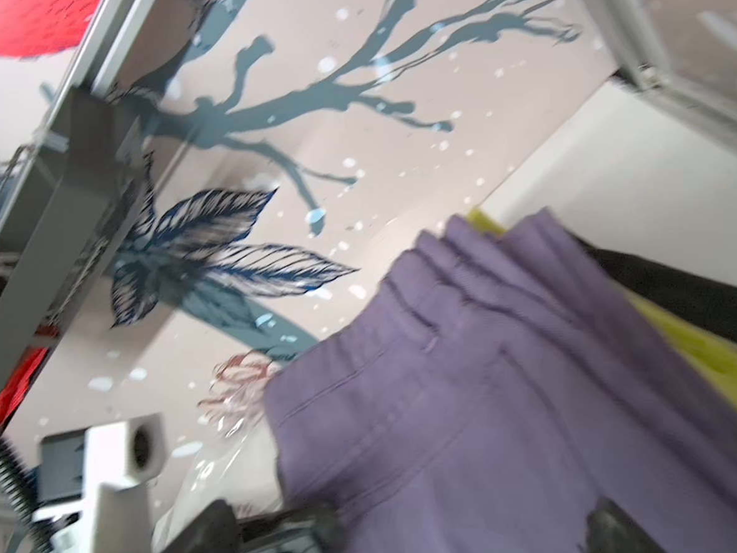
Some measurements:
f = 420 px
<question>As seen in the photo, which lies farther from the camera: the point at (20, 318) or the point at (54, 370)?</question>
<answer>the point at (54, 370)</answer>
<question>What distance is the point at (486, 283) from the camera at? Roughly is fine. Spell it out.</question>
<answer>twenty-three centimetres</answer>
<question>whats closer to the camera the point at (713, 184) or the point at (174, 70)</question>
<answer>the point at (713, 184)</answer>
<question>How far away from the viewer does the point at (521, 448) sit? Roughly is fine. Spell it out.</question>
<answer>nineteen centimetres</answer>
